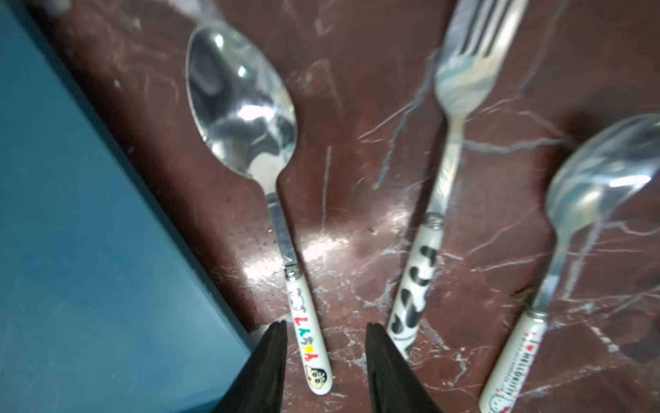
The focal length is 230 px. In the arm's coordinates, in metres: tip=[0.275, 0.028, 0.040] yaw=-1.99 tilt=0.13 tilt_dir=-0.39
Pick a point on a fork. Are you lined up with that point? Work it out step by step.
Fork: at (482, 29)
Going straight down, the gripper lands at: (326, 281)
Gap right in the picture ≈ 0.056 m
Gap up in the picture ≈ 0.107 m
Picture right, in the arm's axes = (cos(yaw), sin(yaw)) = (cos(-1.99), sin(-1.99)) = (-0.407, -0.913)
Picture up, in the arm's axes = (-sin(yaw), cos(yaw)) = (0.913, -0.407)
Move = gap right · picture right + gap up · picture up = 0.056 · (-0.407, -0.913) + 0.107 · (0.913, -0.407) = (0.075, -0.095) m
Target = tip + move = (0.275, 0.028) + (0.075, -0.095) = (0.350, -0.067) m
Length of the move = √(0.075² + (-0.095)²) = 0.121 m
Lined up (within 0.02 m)? 0.121 ≥ 0.02, so no
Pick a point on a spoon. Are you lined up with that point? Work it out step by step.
Spoon: at (239, 101)
Going straight down, the gripper lands at: (326, 281)
Gap right in the picture ≈ -0.032 m
Gap up in the picture ≈ 0.084 m
Picture right, in the arm's axes = (cos(yaw), sin(yaw)) = (cos(-1.99), sin(-1.99)) = (-0.407, -0.913)
Picture up, in the arm's axes = (-sin(yaw), cos(yaw)) = (0.913, -0.407)
Move = gap right · picture right + gap up · picture up = -0.032 · (-0.407, -0.913) + 0.084 · (0.913, -0.407) = (0.090, -0.005) m
Target = tip + move = (0.275, 0.028) + (0.090, -0.005) = (0.365, 0.023) m
Length of the move = √(0.090² + (-0.005)²) = 0.090 m
Lined up (within 0.02 m)? 0.090 ≥ 0.02, so no
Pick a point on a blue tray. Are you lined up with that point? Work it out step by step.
Blue tray: at (122, 334)
Going straight down, the gripper lands at: (326, 281)
Gap right in the picture ≈ -0.118 m
Gap up in the picture ≈ -0.033 m
Picture right, in the arm's axes = (cos(yaw), sin(yaw)) = (cos(-1.99), sin(-1.99)) = (-0.407, -0.913)
Picture up, in the arm's axes = (-sin(yaw), cos(yaw)) = (0.913, -0.407)
Move = gap right · picture right + gap up · picture up = -0.118 · (-0.407, -0.913) + (-0.033) · (0.913, -0.407) = (0.018, 0.121) m
Target = tip + move = (0.275, 0.028) + (0.018, 0.121) = (0.293, 0.149) m
Length of the move = √(0.018² + 0.121²) = 0.122 m
Lined up (within 0.02 m)? 0.122 ≥ 0.02, so no
